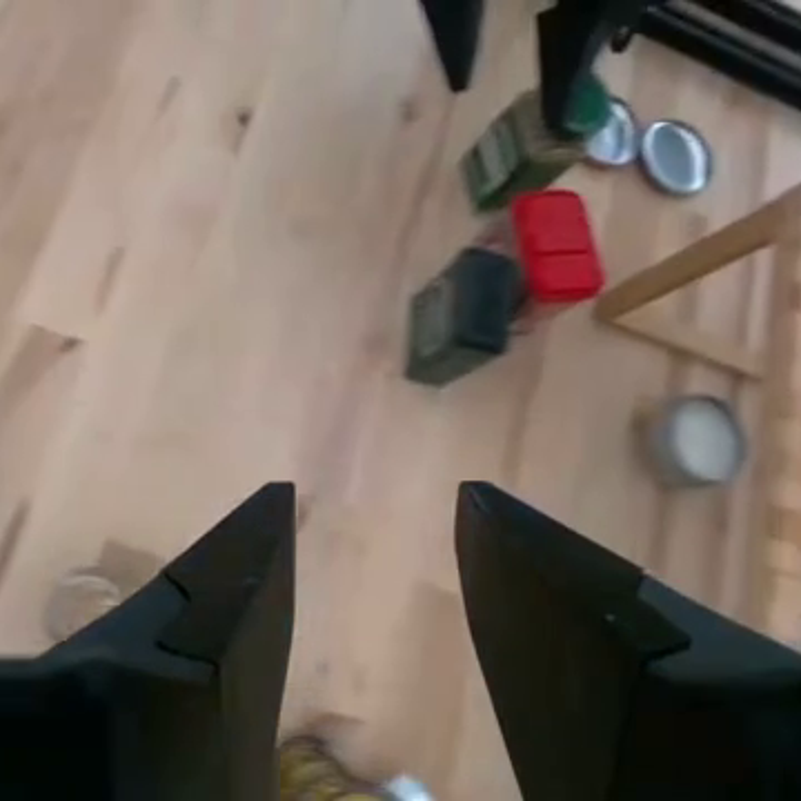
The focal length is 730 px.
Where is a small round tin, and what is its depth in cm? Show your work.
Position in the image: (693, 437)
Edges: (691, 394), (691, 486)
Apparent size = 486 - 394 = 92 px
Actual size: about 5.9 cm
Distance from the camera = focal length * actual size / apparent size = 730 * 5.9 / 92 = 46.8 cm
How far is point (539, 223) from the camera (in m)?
0.410
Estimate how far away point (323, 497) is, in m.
0.430
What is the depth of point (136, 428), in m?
0.411
